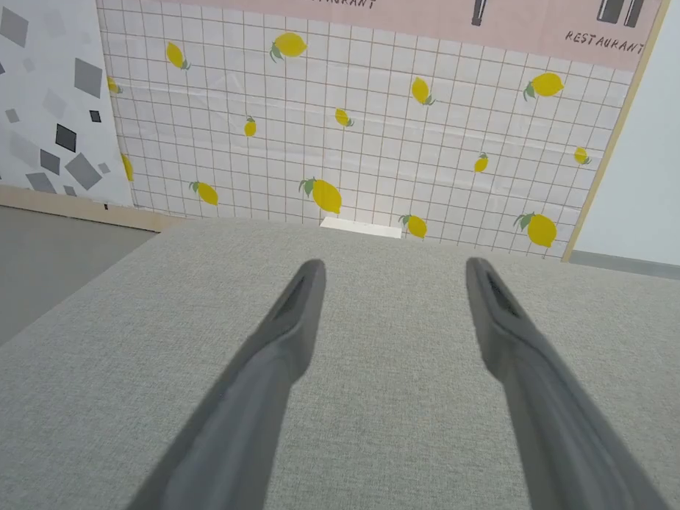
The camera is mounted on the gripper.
is pixel <622, 179> nearer to camera compared to pixel <498, 105>
True or false?
=> false
Kindly provide the distance between the lemon-patterned tiled panel at <353, 126> and pixel <667, 71>. (Unit: cm) Roughly is fine.
=> about 83 cm
What distance is the lemon-patterned tiled panel at <353, 126> from the camera at in cm? Roughly is fine.
=> about 90 cm
What's the spatial distance between pixel <498, 105> and pixel <451, 350> in cm? Roughly is fine.
=> about 73 cm
how far apart pixel <628, 145> and pixel <366, 189>
(Unit: cm) Roughly is fine.
=> about 75 cm
Which sits in front relative to the camera, pixel <628, 145> or pixel <73, 153>?
=> pixel <628, 145>
depth from camera for pixel <366, 189>
(Unit: cm) Roughly is fine.
=> about 97 cm
Distance from camera: which is greater, pixel <451, 350> or pixel <667, 71>?
=> pixel <667, 71>
